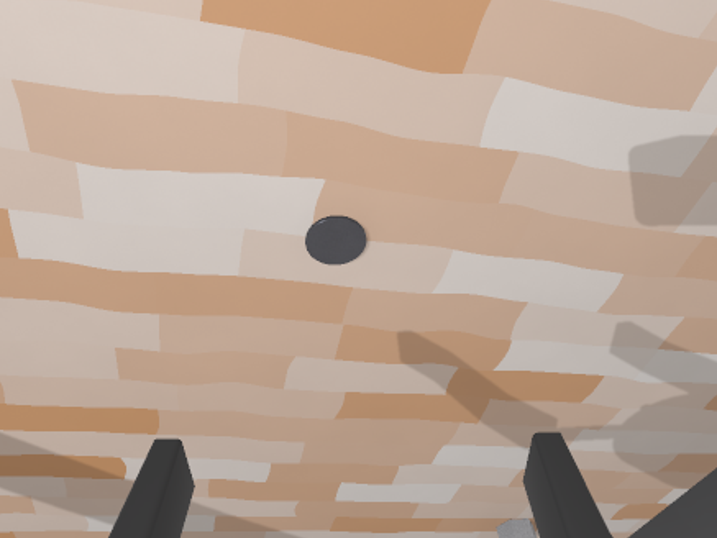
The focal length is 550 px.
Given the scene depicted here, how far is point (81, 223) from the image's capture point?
7.87 inches

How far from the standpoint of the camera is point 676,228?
0.228 metres

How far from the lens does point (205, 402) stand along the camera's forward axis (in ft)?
0.924

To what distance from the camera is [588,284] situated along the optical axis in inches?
9.71

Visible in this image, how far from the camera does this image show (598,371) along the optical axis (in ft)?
0.963

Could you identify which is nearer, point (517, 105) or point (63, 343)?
point (517, 105)

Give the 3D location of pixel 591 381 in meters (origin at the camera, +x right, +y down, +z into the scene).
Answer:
(0.127, 0.061, 0.299)

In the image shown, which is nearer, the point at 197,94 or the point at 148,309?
the point at 197,94

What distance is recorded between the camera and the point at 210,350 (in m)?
0.254

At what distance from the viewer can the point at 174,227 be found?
20.5 cm

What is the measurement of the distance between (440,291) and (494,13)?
0.382ft

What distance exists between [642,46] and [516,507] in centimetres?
33.6

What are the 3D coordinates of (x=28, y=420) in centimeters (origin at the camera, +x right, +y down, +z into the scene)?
(-16.9, 7.8, 27.9)

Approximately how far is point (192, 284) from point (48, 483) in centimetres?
19.2

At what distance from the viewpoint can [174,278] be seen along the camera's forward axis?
0.728ft

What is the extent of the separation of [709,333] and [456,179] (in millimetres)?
175

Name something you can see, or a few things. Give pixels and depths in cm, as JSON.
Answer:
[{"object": "nut", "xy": [517, 535], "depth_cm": 40.8}, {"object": "coin", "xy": [335, 240], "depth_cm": 21.3}]

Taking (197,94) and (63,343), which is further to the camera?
(63,343)
